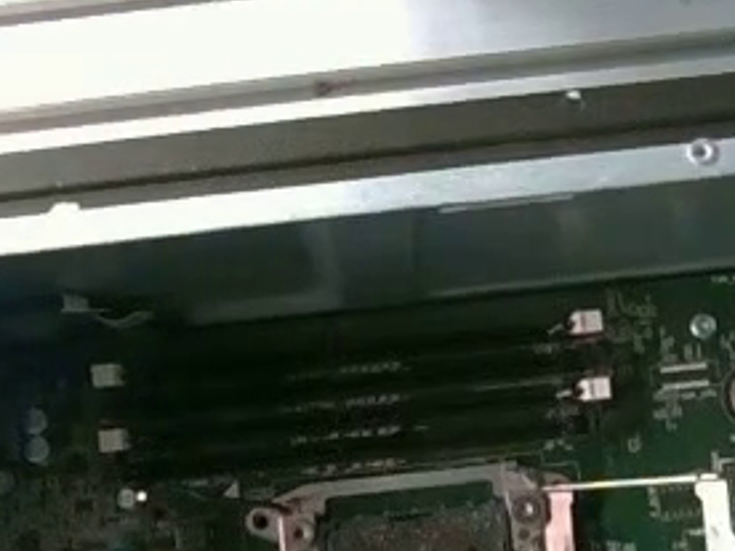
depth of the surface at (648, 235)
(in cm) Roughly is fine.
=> approximately 28 centimeters
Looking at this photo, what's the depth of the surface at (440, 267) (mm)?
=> approximately 296 millimeters
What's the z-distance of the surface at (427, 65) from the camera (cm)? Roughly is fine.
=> approximately 38 centimeters
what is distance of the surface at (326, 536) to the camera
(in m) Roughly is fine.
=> approximately 0.32 meters
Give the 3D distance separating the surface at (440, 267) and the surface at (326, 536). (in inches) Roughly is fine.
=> approximately 4 inches
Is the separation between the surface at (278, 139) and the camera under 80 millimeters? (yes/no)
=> no
